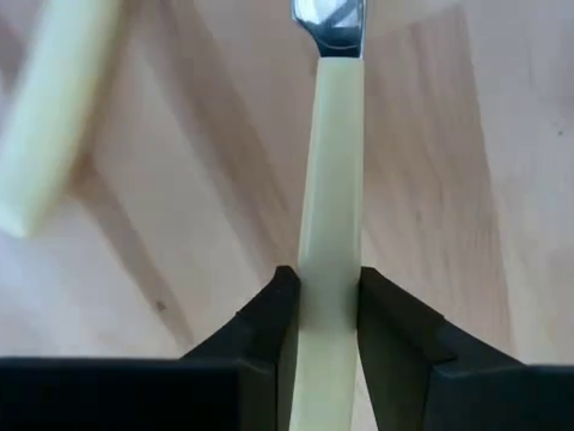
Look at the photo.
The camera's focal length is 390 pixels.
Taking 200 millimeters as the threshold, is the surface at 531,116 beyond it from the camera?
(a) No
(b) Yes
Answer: (a) No
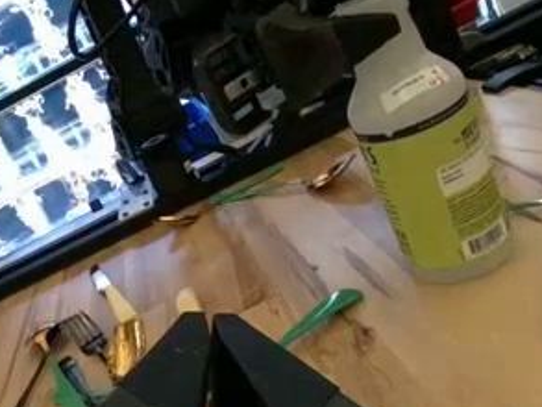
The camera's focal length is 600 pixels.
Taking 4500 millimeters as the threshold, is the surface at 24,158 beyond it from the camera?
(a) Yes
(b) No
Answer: (b) No
